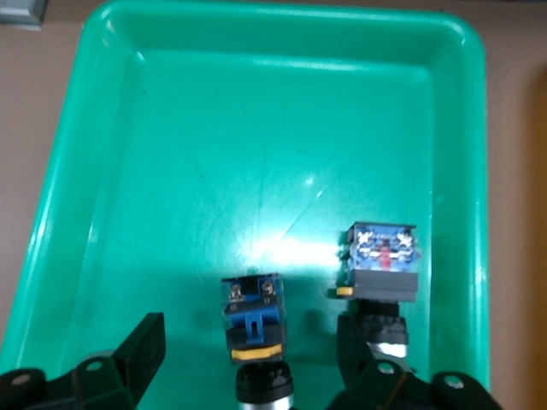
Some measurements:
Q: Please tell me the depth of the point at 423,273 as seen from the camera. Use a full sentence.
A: The distance from the camera to the point at 423,273 comes out to 19.6 cm.
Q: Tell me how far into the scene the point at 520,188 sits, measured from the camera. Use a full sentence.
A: The point at 520,188 appears at a camera distance of 20.3 cm.
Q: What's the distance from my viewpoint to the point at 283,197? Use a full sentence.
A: Relative to the camera, the point at 283,197 sits at a depth of 20.8 cm.
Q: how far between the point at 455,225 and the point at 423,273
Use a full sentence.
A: Taking depth into account, the point at 455,225 and the point at 423,273 are 3.4 cm apart.
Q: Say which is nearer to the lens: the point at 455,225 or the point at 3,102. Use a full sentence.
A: Of the point at 455,225 and the point at 3,102, the one in front from the camera's view is the point at 455,225.
